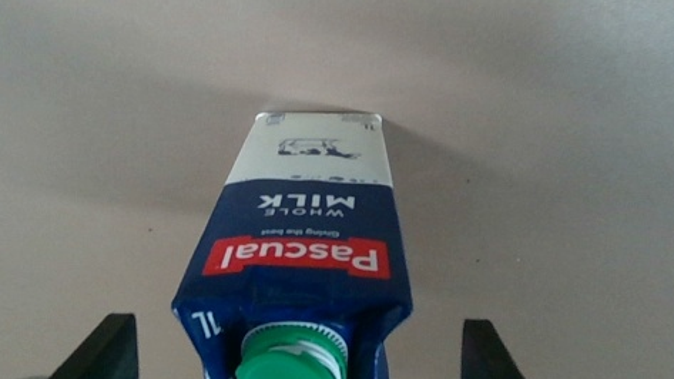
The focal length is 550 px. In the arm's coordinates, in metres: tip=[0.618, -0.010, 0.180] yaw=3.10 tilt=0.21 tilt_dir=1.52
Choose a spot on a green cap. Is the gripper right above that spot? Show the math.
Green cap: pixel (291, 375)
Where the gripper would land: (300, 348)
Error right in the picture ~ 0.000 m
Error up in the picture ~ 0.010 m, ignoring height (the point only appears below the landing spot because of the viewpoint)
Picture right, in the arm's axes = (cos(yaw), sin(yaw)) = (cos(3.10), sin(3.10)) = (-0.999, 0.042)
Picture up, in the arm's axes = (-sin(yaw), cos(yaw)) = (-0.042, -0.999)
Move = error right * picture right + error up * picture up = 0.000 * (-0.999, 0.042) + 0.010 * (-0.042, -0.999) = (0.000, -0.010) m
New position = tip + move = (0.618, -0.010) + (0.000, -0.010) = (0.618, -0.020) m
Length of the move = sqrt(0.000**2 + (-0.010)**2) = 0.010 m
Lined up (within 0.02 m)? 0.010 < 0.02, so yes
